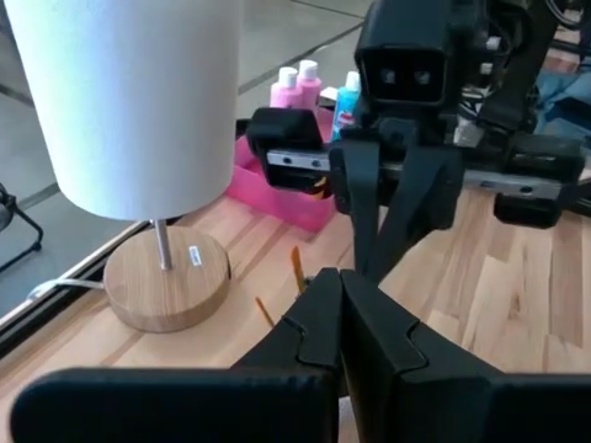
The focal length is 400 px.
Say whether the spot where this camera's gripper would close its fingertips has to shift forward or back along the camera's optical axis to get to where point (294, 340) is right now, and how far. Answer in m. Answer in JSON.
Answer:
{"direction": "back", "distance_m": 0.042}

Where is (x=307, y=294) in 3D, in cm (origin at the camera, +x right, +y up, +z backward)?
(0.3, -1.6, -8.7)

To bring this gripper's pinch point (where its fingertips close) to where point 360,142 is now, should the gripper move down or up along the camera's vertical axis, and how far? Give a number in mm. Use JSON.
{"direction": "up", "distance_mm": 64}

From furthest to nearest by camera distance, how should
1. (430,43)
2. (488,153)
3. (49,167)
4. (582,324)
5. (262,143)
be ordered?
1. (49,167)
2. (582,324)
3. (262,143)
4. (488,153)
5. (430,43)

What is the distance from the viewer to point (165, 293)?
43.9 cm

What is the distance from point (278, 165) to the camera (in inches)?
10.62

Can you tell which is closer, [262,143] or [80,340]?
[262,143]

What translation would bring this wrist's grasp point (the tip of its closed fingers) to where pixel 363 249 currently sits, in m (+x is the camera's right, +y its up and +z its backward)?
(0.022, 0.006, -0.087)

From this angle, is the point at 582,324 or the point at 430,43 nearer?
the point at 430,43

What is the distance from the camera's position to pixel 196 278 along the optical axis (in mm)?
460

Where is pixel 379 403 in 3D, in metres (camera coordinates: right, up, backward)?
(0.014, -0.031, -0.067)

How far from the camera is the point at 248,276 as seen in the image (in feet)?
1.679

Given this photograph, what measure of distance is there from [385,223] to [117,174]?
0.204m

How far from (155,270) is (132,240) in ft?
0.193

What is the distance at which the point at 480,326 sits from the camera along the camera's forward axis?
1.590 feet

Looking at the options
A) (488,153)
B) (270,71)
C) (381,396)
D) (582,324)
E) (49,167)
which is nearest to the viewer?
(381,396)

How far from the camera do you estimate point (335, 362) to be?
0.200ft

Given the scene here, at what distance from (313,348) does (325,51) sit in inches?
155.44

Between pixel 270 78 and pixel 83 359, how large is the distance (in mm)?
3077

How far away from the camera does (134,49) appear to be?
0.245 meters

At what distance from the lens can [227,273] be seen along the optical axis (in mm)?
476

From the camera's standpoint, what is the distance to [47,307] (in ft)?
1.417

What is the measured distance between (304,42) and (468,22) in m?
4.131

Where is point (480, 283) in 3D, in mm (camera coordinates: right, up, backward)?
(253, -85, -539)

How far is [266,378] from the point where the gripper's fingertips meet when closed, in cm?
7.6

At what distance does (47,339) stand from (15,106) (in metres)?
2.729

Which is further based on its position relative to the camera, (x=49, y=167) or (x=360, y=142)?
(x=49, y=167)
